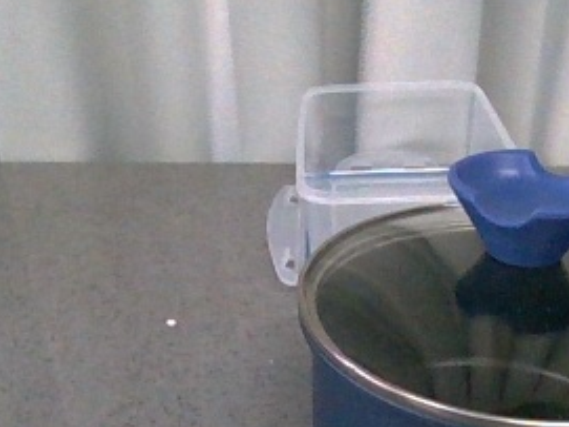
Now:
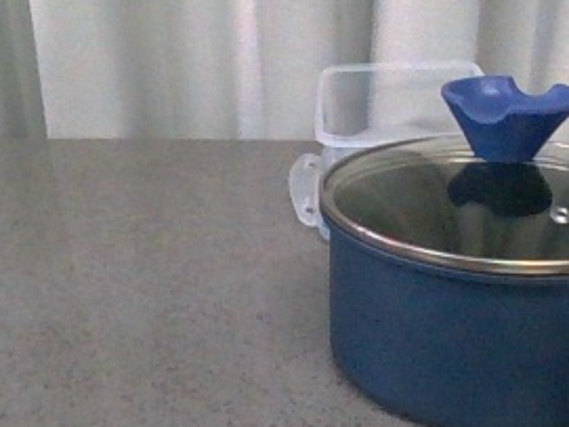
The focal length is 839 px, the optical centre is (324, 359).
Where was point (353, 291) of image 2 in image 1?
[340, 425]
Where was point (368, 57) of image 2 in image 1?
[356, 70]
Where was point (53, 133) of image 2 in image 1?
[4, 155]
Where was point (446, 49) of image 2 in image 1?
[444, 63]
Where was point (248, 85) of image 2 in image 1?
[222, 101]
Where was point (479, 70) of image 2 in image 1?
[482, 95]
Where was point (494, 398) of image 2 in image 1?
out of view
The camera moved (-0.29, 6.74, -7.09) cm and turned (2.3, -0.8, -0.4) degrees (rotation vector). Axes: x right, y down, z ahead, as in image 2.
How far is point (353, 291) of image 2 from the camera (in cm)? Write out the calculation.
Match in image 1: (340, 425)
Lens distortion: small
With the camera's turn undone = (340, 425) rotated by (-2.3, 0.8, 0.4) degrees = (351, 459)
Parallax in y = 459 - 291 = 168 px
Pixels from centre = 459 - 359 = 100 px
Depth = (focal length * move down - pixels from centre * move ahead) / parallax = (839 * 6.74 - 100 * (-7.09)) / 168 = (5654.86 - (-709)) / 168 = 6363.86 / 168 = 37.9 cm
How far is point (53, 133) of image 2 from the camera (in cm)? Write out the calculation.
Match in image 1: (4, 155)
Lens distortion: small
With the camera's turn undone = (4, 155) rotated by (-2.3, 0.8, 0.4) degrees = (21, 189)
Parallax in y = 189 - 133 = 56 px
Pixels from centre = 189 - 359 = -170 px
Depth = (focal length * move down - pixels from centre * move ahead) / parallax = (839 * 6.74 - (-170) * (-7.09)) / 56 = (5654.86 - 1205.3) / 56 = 4449.56 / 56 = 79.5 cm
